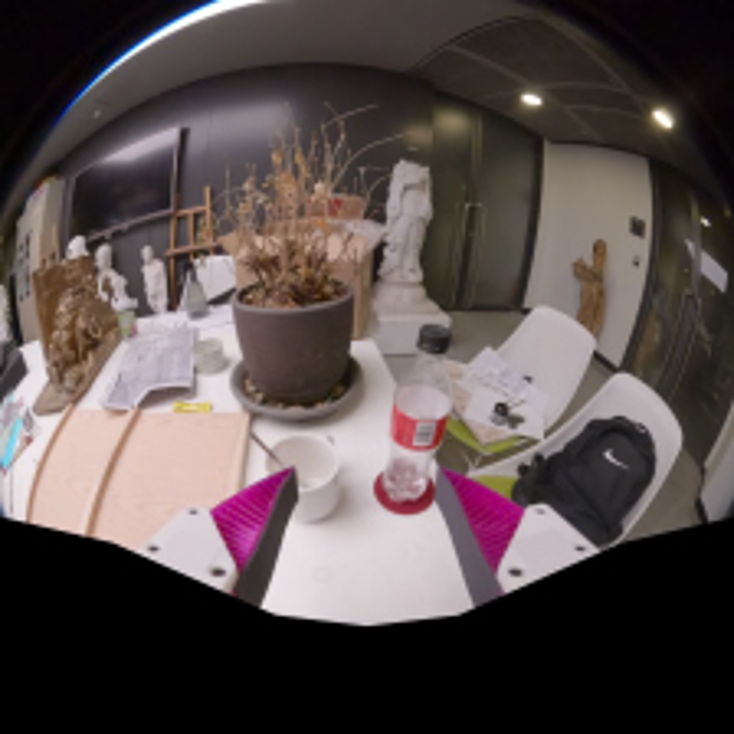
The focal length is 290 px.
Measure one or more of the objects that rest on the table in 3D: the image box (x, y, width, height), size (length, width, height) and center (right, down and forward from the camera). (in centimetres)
- white cup: [265, 433, 76, 91]; [9.7, 7.9, 8.9]; [-7.3, 14.4, 33.9] cm

